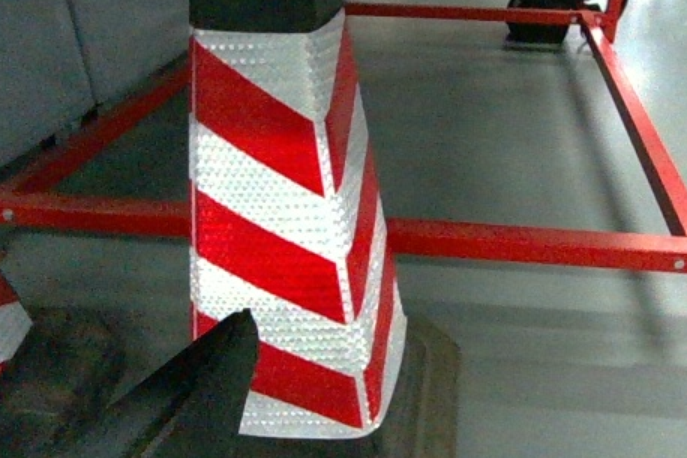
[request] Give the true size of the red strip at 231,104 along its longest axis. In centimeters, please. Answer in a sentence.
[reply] Physically, the red strip at 231,104 is about 12.1 cm in length.
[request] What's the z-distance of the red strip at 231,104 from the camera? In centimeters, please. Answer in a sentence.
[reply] The red strip at 231,104 has a depth from the camera of 48.0 cm.
